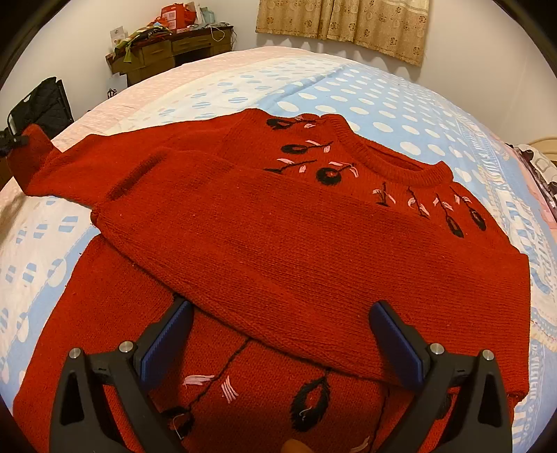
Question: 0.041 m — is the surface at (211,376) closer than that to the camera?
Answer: No.

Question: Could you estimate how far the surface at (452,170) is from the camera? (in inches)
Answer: ~8.1 in.

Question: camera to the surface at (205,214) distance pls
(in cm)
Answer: ~12.8 cm.

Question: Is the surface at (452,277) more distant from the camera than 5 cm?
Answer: Yes.

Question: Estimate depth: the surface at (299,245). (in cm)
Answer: ~11.9 cm.

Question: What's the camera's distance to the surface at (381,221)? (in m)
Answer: ~0.130 m.

